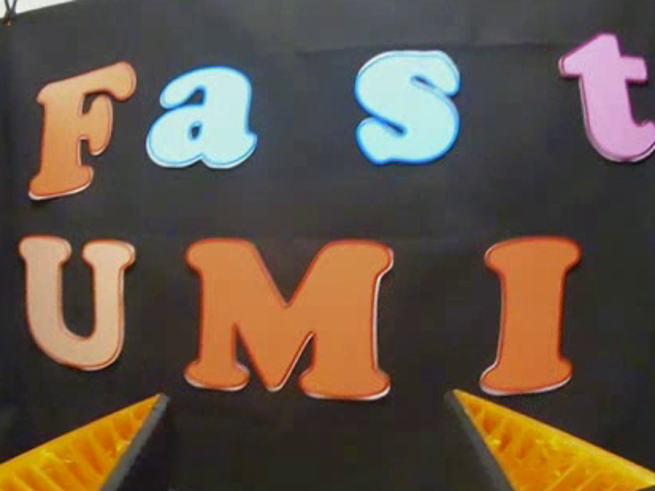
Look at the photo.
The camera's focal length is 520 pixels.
Is pixel [300, 414] more distant from the camera than 80 inches? Answer yes or no.
=> No
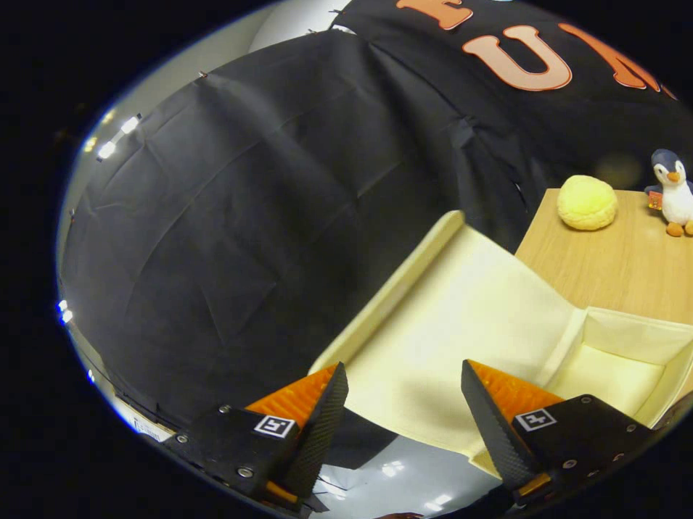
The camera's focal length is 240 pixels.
Is pixel [289, 126] more distant from the camera than 50 inches? Answer yes or no.
=> No
